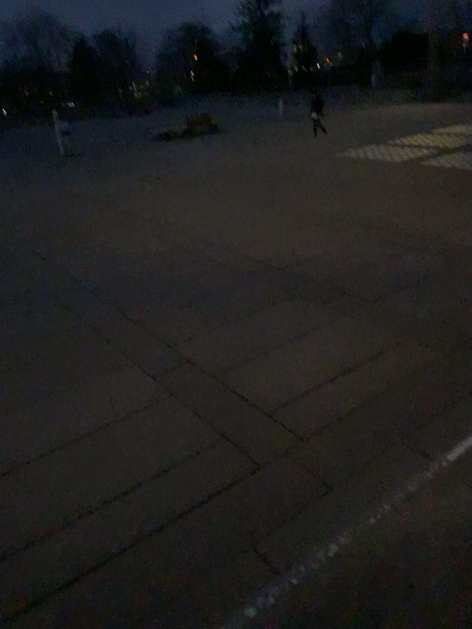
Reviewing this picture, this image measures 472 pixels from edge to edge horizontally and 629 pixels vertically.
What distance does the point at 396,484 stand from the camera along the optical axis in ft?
10.5

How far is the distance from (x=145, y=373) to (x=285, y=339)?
1336 millimetres

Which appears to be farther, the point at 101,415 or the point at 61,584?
the point at 101,415

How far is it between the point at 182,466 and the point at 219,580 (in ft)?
3.10

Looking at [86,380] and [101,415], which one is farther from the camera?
[86,380]

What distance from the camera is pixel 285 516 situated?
10.2 ft

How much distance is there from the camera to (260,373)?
454cm

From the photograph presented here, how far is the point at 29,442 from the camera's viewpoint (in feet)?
13.0

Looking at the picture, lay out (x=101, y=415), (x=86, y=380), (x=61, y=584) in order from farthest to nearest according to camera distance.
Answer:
(x=86, y=380) > (x=101, y=415) > (x=61, y=584)

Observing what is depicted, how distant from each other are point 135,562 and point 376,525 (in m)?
1.33

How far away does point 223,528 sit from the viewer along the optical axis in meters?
3.06

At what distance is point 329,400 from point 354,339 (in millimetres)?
979

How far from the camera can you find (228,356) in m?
4.78

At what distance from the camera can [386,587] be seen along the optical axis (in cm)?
233

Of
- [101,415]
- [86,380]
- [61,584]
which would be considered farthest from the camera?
[86,380]

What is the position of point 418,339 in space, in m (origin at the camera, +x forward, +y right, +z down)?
(4.91, 1.71, 0.29)

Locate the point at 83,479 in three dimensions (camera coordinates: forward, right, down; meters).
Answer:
(3.52, -1.02, 1.15)

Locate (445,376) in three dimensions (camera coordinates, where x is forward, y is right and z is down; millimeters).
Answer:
(4320, 1733, 564)

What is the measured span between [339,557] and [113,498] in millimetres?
1485

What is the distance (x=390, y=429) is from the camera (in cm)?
373

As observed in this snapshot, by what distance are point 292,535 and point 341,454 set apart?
2.57 ft

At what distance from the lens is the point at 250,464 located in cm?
356
